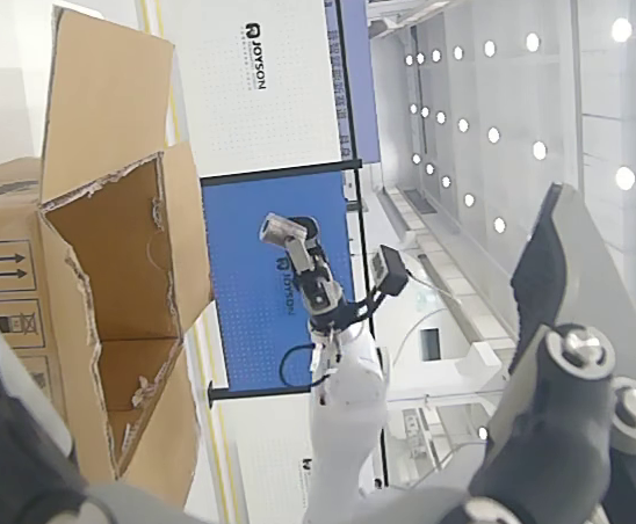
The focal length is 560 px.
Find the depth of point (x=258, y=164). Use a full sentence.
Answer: The estimated depth of point (x=258, y=164) from the camera is 332cm.
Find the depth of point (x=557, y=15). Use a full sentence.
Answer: The estimated depth of point (x=557, y=15) from the camera is 518cm.
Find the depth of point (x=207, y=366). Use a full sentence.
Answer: The estimated depth of point (x=207, y=366) from the camera is 384cm.
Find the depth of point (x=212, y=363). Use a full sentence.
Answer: The estimated depth of point (x=212, y=363) from the camera is 386cm.
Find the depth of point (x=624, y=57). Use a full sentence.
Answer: The estimated depth of point (x=624, y=57) from the camera is 458cm.
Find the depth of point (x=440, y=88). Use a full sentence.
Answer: The estimated depth of point (x=440, y=88) from the camera is 701cm.
